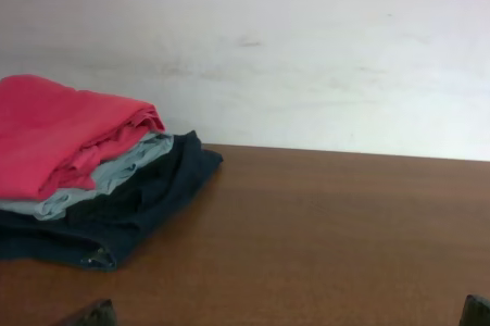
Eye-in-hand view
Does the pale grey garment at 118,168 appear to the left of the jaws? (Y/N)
Y
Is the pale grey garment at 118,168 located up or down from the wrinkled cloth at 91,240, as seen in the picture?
up
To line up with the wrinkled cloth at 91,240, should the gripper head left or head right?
left
